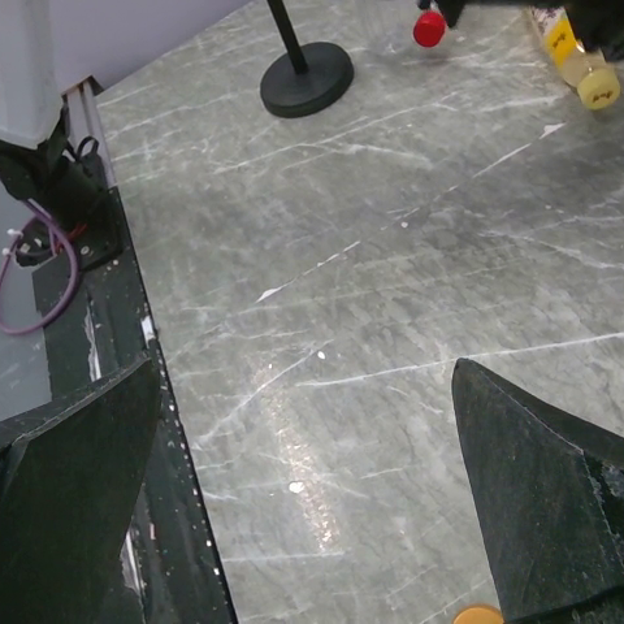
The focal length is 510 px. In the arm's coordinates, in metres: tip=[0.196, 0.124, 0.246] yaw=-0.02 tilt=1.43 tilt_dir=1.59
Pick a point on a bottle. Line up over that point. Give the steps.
Bottle: pixel (586, 70)
Spot straight below the gripper: (424, 512)
Error right in the picture ≈ 0.182 m
Error up in the picture ≈ 0.347 m
Picture right, in the arm's axes = (cos(yaw), sin(yaw)) = (cos(-0.02), sin(-0.02)) = (1.000, -0.020)
Picture up, in the arm's axes = (-sin(yaw), cos(yaw)) = (0.020, 1.000)
Move = error right × picture right + error up × picture up = 0.182 × (1.000, -0.020) + 0.347 × (0.020, 1.000) = (0.189, 0.343) m
Target = tip + move = (0.196, 0.124) + (0.189, 0.343) = (0.385, 0.467) m
Length of the move = √(0.189² + 0.343²) = 0.392 m
Lined up to begin with (within 0.02 m)? 0.392 ≥ 0.02, so no
